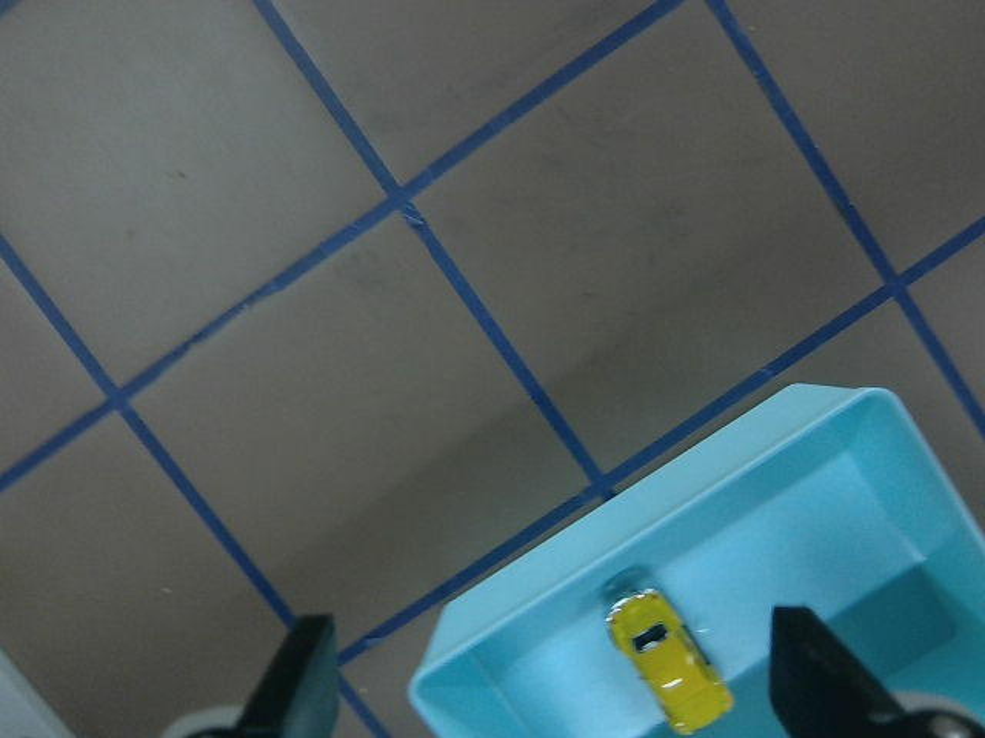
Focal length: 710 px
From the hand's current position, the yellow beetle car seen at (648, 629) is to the right.
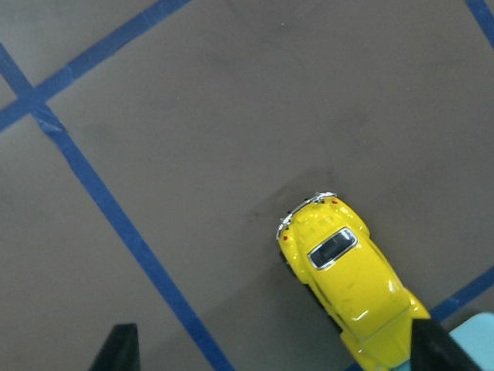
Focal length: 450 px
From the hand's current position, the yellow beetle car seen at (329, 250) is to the right.
